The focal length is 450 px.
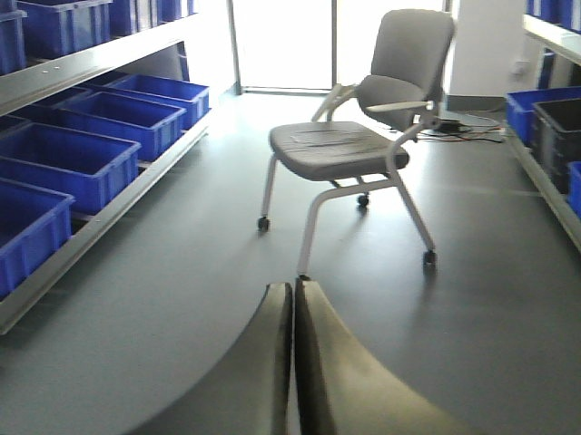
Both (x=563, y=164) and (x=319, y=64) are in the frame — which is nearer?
(x=563, y=164)

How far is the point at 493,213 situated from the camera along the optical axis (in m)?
1.999

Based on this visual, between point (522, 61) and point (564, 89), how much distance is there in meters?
1.068

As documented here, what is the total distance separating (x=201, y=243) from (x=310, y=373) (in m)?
1.842

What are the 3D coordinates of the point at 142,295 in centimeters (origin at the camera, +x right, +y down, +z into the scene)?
(-52.3, 33.1, 159.8)

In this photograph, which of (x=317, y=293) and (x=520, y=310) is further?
(x=520, y=310)

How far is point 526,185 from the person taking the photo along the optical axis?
2.213 metres

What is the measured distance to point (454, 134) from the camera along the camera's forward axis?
2875mm

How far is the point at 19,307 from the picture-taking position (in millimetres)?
1318

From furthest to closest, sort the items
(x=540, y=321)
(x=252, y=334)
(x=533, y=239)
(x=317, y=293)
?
(x=533, y=239)
(x=540, y=321)
(x=317, y=293)
(x=252, y=334)

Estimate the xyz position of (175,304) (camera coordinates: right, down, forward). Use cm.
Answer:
(-39.3, 35.0, 155.3)

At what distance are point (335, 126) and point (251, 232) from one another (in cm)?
57.4

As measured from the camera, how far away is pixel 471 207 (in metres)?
2.048

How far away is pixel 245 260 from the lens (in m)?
1.760

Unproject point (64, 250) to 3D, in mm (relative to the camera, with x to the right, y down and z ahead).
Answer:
(-740, 157, 1485)

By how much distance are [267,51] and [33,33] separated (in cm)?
262.6

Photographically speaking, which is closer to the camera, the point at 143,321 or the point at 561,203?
the point at 143,321

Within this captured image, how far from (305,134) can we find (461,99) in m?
2.055

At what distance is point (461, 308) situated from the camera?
1.482 m

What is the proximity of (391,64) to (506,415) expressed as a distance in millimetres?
1199

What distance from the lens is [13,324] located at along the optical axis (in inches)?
52.62

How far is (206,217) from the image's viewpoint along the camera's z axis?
2075 millimetres

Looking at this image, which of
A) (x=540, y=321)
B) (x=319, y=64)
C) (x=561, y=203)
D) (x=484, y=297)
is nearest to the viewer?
(x=540, y=321)
